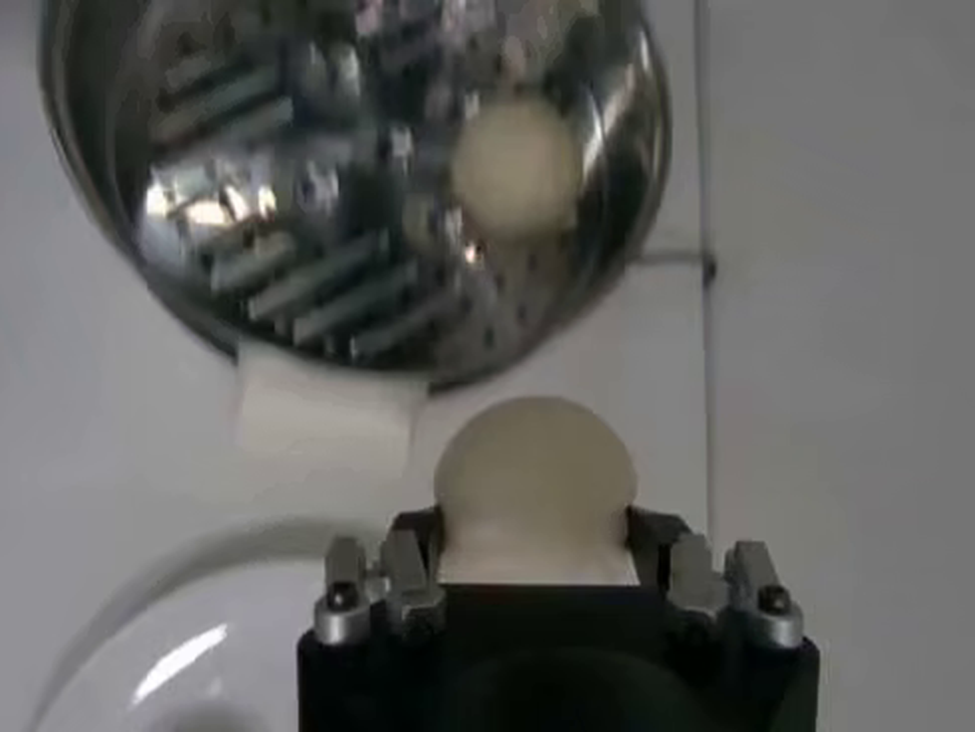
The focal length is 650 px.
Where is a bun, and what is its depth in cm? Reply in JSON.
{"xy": [532, 478], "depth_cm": 22.5}
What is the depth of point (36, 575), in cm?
42.9
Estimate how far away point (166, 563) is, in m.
0.450
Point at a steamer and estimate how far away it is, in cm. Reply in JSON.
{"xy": [197, 191], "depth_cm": 36.7}
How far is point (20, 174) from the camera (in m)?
0.474
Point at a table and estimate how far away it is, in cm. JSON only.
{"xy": [898, 299], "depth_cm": 65.5}
